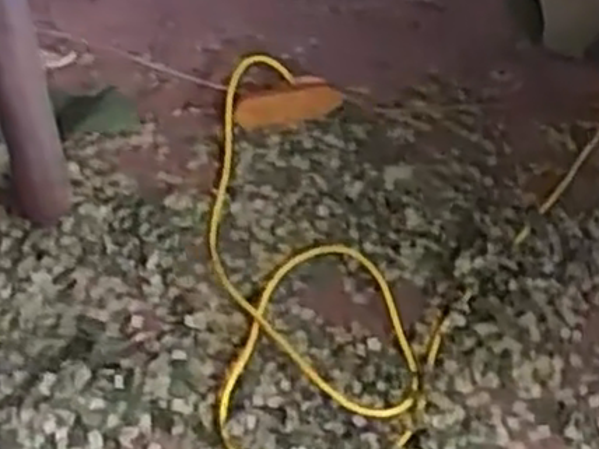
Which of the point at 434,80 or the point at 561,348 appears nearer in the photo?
the point at 561,348

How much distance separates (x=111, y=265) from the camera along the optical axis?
5.363 ft

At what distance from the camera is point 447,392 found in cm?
149.1

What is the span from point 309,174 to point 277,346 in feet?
1.16

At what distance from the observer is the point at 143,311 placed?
158.9 cm

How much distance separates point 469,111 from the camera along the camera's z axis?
71.42 inches

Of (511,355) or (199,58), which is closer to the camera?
(511,355)

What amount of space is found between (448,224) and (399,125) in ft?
0.77

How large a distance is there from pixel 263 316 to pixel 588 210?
595mm

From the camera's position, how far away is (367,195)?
1738mm

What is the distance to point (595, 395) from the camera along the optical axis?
150.0 cm

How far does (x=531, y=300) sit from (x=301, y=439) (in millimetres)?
436

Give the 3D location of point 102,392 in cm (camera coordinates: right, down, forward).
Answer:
(-28.0, 24.0, 146.8)

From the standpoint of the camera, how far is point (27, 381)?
1.43 meters

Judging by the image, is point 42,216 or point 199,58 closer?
point 42,216

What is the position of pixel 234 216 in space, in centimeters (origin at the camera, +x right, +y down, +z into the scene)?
(-10.9, -1.4, 171.9)

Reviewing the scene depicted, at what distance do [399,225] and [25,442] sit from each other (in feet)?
2.23

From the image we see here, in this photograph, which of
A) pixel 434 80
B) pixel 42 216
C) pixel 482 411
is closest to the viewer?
pixel 482 411

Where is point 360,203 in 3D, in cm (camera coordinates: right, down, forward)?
(10.4, -3.6, 172.3)

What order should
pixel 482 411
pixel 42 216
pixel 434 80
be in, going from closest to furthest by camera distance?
pixel 482 411 → pixel 42 216 → pixel 434 80

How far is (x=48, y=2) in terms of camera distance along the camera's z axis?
2.21 meters

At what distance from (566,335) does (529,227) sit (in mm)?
204

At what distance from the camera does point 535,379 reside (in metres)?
1.51
